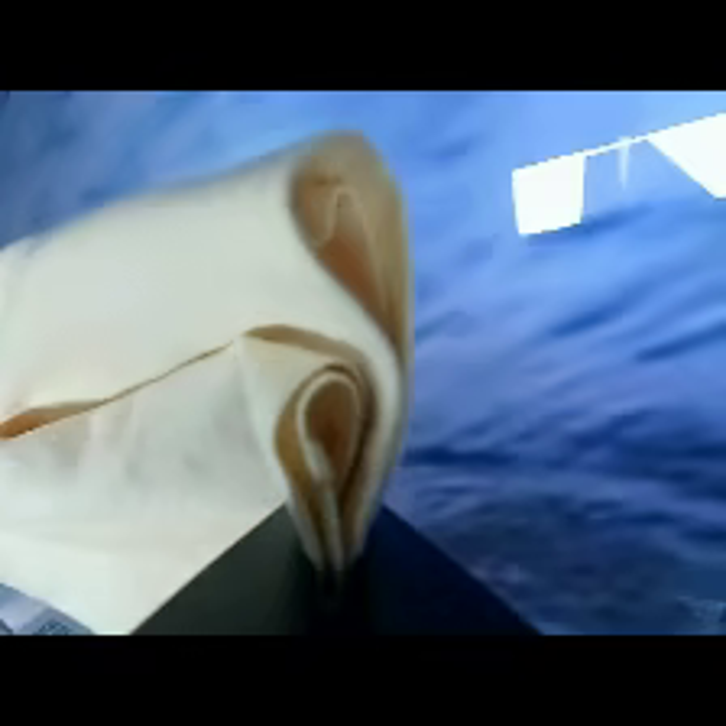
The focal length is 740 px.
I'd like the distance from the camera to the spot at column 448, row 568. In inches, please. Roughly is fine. 5 in
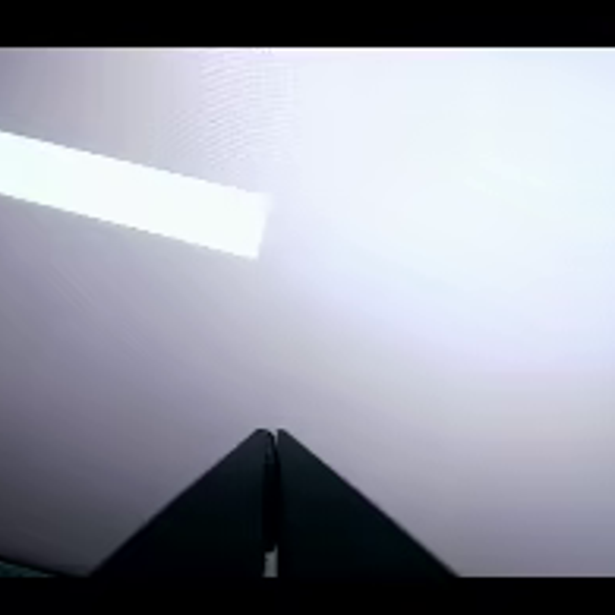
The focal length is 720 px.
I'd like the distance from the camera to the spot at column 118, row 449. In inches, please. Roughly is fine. 15 in
